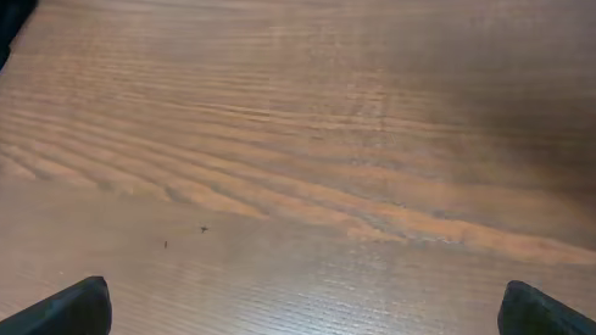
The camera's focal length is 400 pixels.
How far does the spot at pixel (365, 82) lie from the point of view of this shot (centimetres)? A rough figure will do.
~31 centimetres
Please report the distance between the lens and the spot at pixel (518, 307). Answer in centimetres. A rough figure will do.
~8 centimetres
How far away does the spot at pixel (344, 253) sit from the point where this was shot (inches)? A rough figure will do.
~11 inches
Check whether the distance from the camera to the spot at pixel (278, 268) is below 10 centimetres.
no
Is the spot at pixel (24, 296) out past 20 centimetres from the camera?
yes
